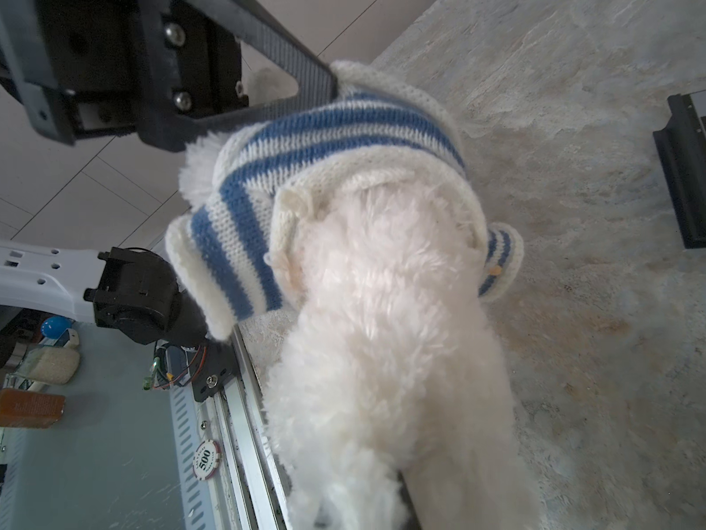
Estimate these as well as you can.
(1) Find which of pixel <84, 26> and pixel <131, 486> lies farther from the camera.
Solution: My answer is pixel <131, 486>.
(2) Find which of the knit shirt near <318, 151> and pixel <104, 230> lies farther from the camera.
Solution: My answer is pixel <104, 230>.
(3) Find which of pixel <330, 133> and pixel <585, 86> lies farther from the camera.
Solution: My answer is pixel <585, 86>.
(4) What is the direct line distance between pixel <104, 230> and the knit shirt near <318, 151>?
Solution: Around 68.7 cm.
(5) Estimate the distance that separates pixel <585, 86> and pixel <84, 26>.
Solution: Looks like 45.7 cm.
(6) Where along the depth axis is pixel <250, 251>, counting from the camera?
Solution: Estimated at 11.4 cm.
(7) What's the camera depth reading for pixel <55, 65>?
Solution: It's roughly 10.7 cm from the lens.
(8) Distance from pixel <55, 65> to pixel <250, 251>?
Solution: Estimated: 8.4 cm.
